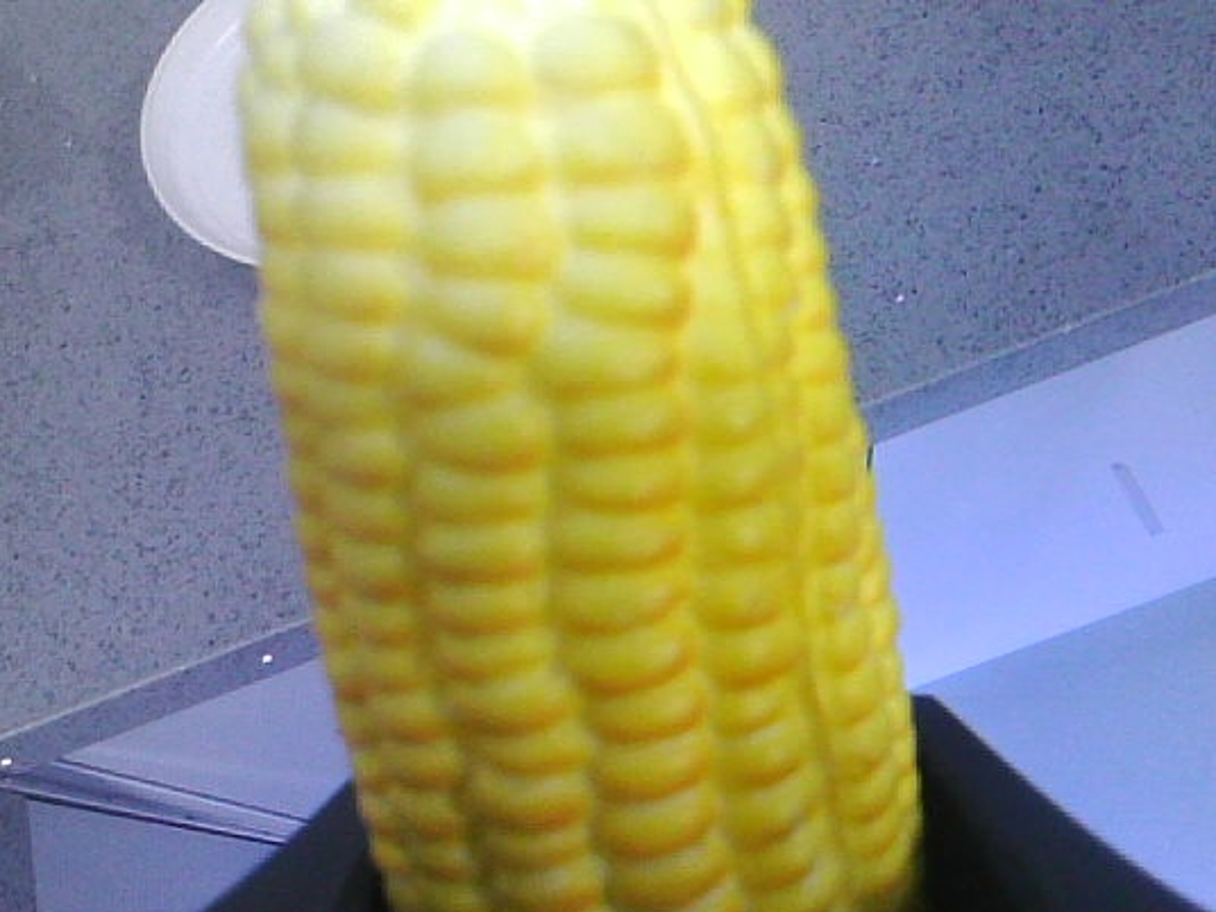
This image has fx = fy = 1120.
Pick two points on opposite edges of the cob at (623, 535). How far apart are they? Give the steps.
True span ≈ 4.4 cm
Edges: (310, 586), (872, 495)
Span in pixels = √((872 − 310)² + (586 − 495)²) = 569 px
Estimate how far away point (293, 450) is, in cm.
8.5
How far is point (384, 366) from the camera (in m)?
0.07
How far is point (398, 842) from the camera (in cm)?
8.7
